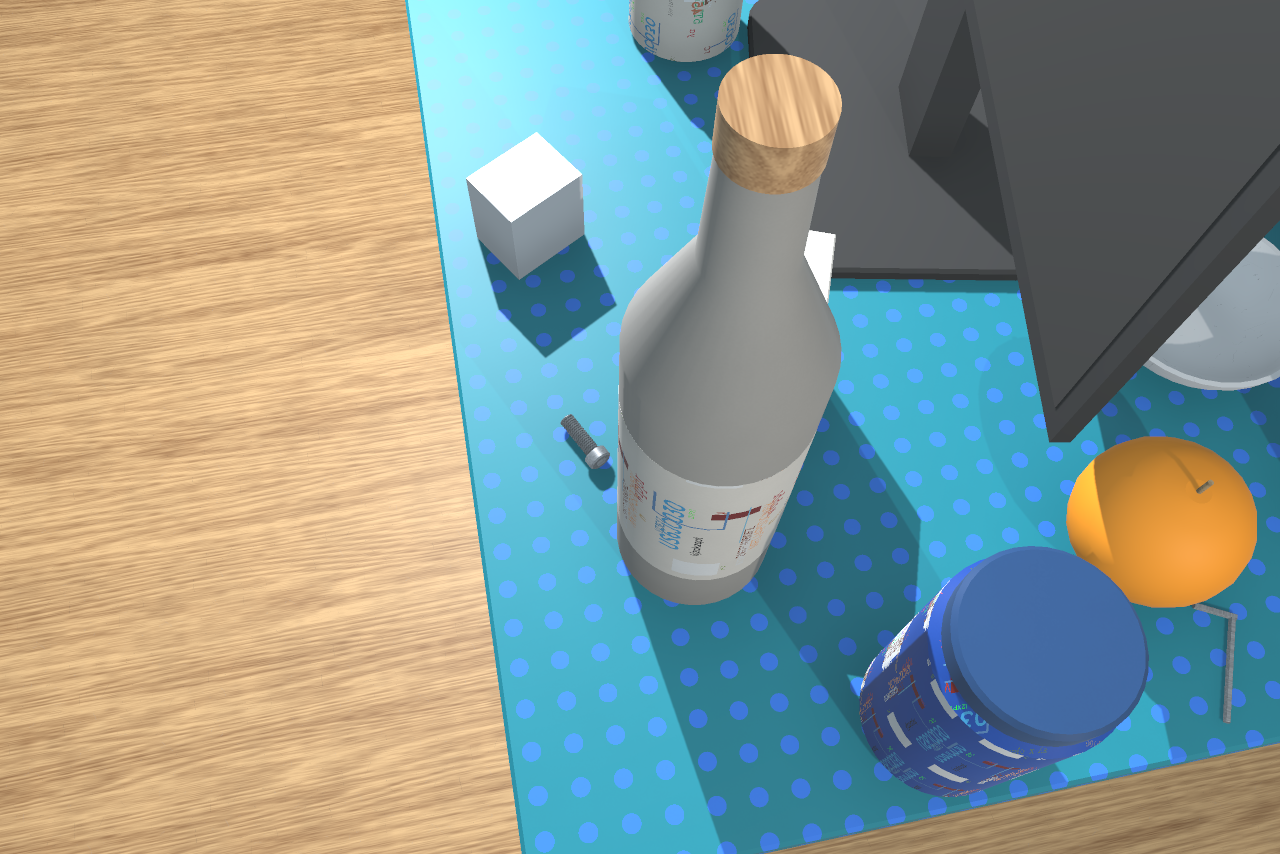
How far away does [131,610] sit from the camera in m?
1.33

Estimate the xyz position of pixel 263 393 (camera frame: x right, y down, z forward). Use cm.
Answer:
(-53.7, -4.8, 147.3)

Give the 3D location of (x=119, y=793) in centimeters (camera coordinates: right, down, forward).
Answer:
(-62.2, 43.8, 123.4)

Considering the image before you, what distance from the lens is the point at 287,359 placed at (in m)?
1.50

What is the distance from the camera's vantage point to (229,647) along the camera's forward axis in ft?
4.31

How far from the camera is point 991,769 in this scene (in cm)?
38.9

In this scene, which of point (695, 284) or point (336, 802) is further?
point (336, 802)

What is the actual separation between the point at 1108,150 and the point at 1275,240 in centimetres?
34.3

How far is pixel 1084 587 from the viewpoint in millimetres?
364

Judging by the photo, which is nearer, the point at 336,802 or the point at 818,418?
the point at 818,418

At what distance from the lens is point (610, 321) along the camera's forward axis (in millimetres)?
573

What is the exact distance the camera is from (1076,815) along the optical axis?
1.25 meters

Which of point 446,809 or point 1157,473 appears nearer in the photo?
point 1157,473

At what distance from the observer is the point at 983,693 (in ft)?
1.14

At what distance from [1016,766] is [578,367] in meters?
0.29

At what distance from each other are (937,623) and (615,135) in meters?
0.38

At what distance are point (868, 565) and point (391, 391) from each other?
42.52 inches
